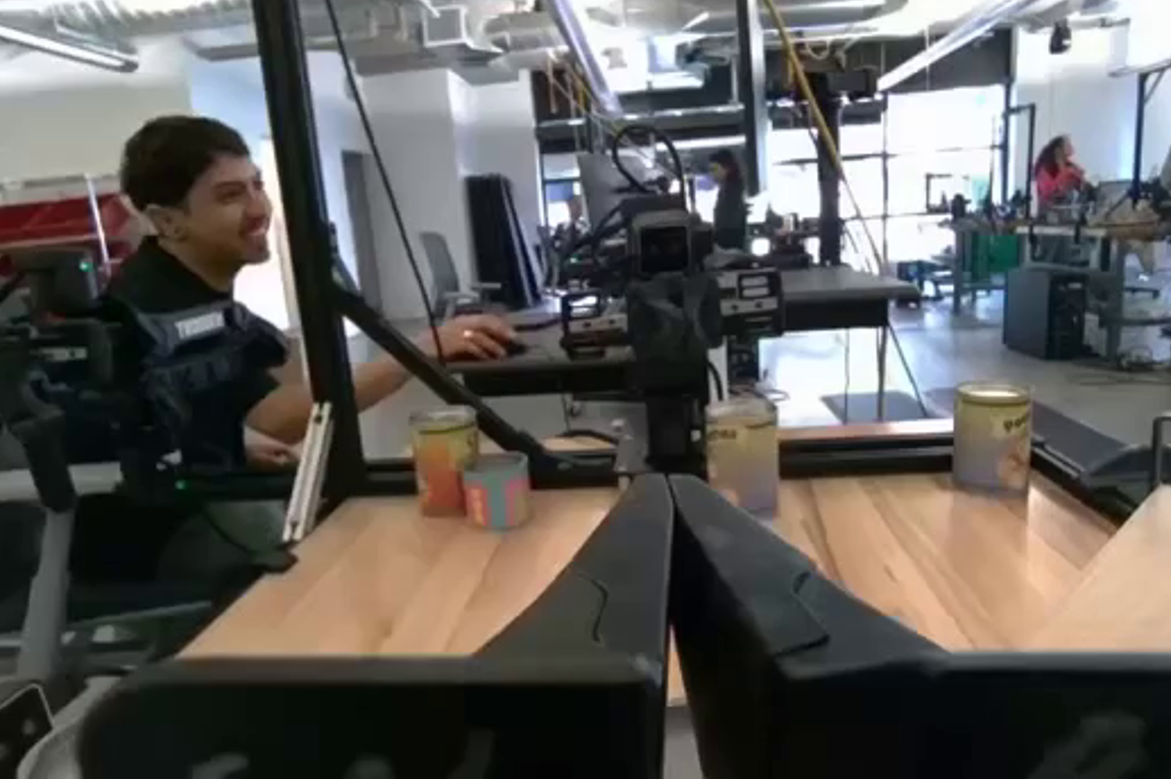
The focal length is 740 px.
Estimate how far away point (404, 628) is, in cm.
53.3
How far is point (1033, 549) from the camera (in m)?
0.583
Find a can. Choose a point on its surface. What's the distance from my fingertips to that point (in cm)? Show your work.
Where the fingertips would meet: at (675, 501), depth: about 10.9 cm
Can: at (995, 404), depth: about 66.6 cm
Forward = object depth - fingertip depth = 66.6 - 10.9 = 55.7 cm
Right of the fingertips: about 34.4 cm
Down from the fingertips: about 0.8 cm
Distance = sqrt(forward^2 + right^2 + down^2) = sqrt(55.7^2 + 34.4^2 + 0.8^2) = 65.5 cm
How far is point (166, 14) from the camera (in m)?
4.144
